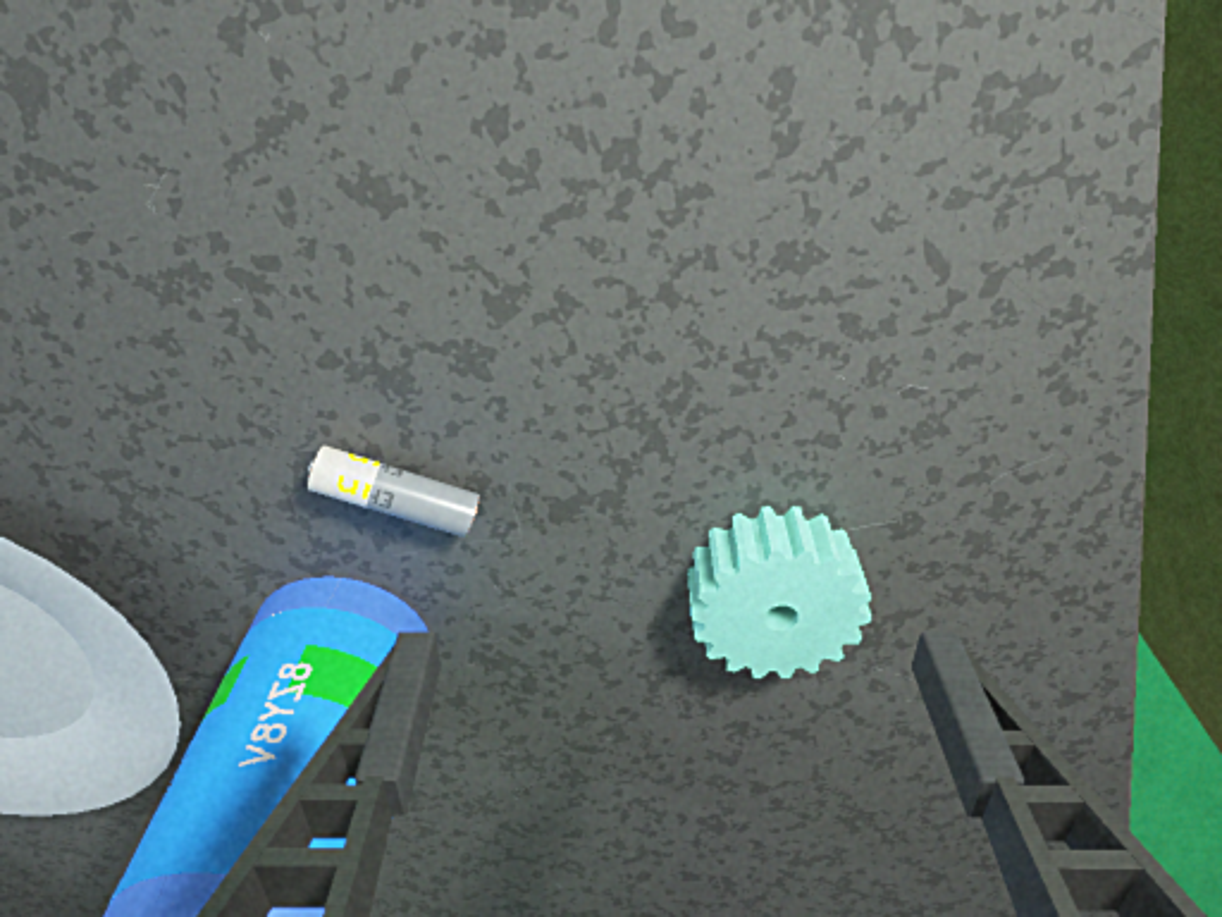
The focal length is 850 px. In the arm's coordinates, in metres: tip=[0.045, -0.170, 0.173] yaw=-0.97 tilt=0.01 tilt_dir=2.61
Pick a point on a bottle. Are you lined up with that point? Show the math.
Bottle: pixel (261, 739)
Where the gripper would land: (657, 354)
Gap right in the picture: about -0.111 m
Gap up in the picture: about -0.085 m
Picture right, in the arm's axes = (cos(yaw), sin(yaw)) = (cos(-0.97), sin(-0.97)) = (0.565, -0.825)
Picture up, in the arm's axes = (-sin(yaw), cos(yaw)) = (0.825, 0.565)
Move = gap right * picture right + gap up * picture up = -0.111 * (0.565, -0.825) + (-0.085) * (0.825, 0.565) = (-0.133, 0.044) m
New position = tip + move = (0.045, -0.170) + (-0.133, 0.044) = (-0.088, -0.126) m
Length of the move = sqrt((-0.133)^2 + 0.044^2) = 0.140 m
Lined up (within 0.02 m)? 0.140 >= 0.02, so no
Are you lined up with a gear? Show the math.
Gear: pixel (776, 576)
Where the gripper would land: (657, 354)
Gap right in the picture: about 0.038 m
Gap up in the picture: about -0.065 m
Picture right, in the arm's axes = (cos(yaw), sin(yaw)) = (cos(-0.97), sin(-0.97)) = (0.565, -0.825)
Picture up, in the arm's axes = (-sin(yaw), cos(yaw)) = (0.825, 0.565)
Move = gap right * picture right + gap up * picture up = 0.038 * (0.565, -0.825) + (-0.065) * (0.825, 0.565) = (-0.032, -0.068) m
New position = tip + move = (0.045, -0.170) + (-0.032, -0.068) = (0.013, -0.238) m
Length of the move = sqrt((-0.032)^2 + (-0.068)^2) = 0.075 m
Lined up (within 0.02 m)? 0.075 >= 0.02, so no
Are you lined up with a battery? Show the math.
Battery: pixel (392, 490)
Where the gripper would land: (657, 354)
Gap right in the picture: about -0.079 m
Gap up in the picture: about -0.039 m
Picture right, in the arm's axes = (cos(yaw), sin(yaw)) = (cos(-0.97), sin(-0.97)) = (0.565, -0.825)
Picture up, in the arm's axes = (-sin(yaw), cos(yaw)) = (0.825, 0.565)
Move = gap right * picture right + gap up * picture up = -0.079 * (0.565, -0.825) + (-0.039) * (0.825, 0.565) = (-0.077, 0.043) m
New position = tip + move = (0.045, -0.170) + (-0.077, 0.043) = (-0.032, -0.127) m
Length of the move = sqrt((-0.077)^2 + 0.043^2) = 0.088 m
Lined up (within 0.02 m)? 0.088 >= 0.02, so no
